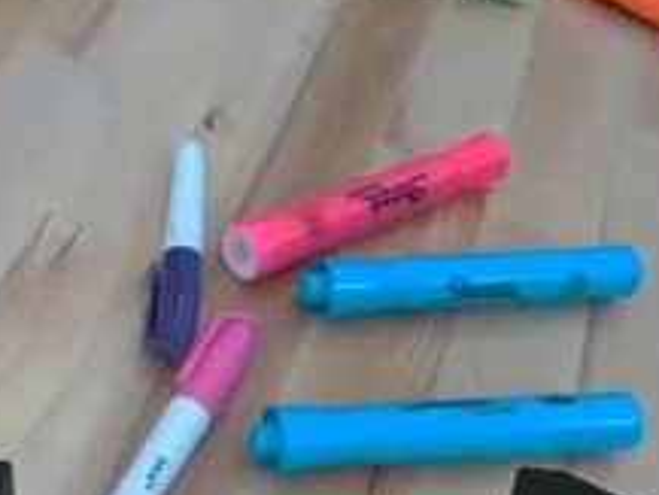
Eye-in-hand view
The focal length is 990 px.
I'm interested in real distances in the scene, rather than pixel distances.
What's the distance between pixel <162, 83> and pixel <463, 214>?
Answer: ~12 cm
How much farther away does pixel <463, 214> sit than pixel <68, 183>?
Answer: ~5 cm
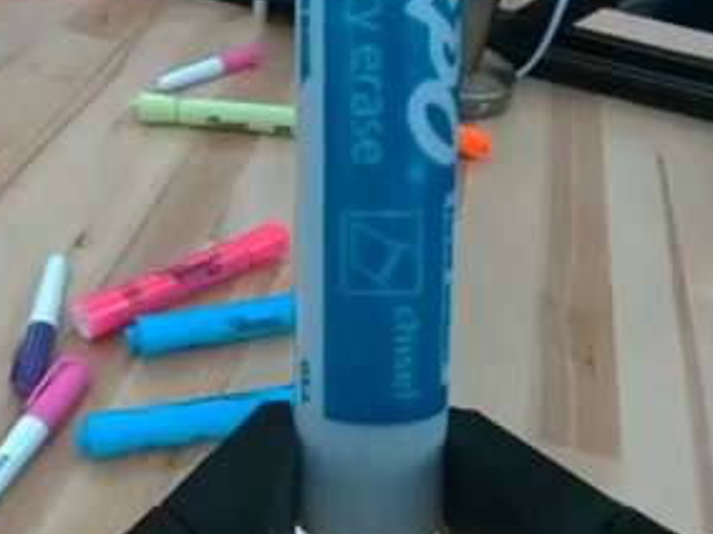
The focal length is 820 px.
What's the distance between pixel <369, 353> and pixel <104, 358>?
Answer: ~29 cm
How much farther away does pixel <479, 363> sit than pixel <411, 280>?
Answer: ~31 cm
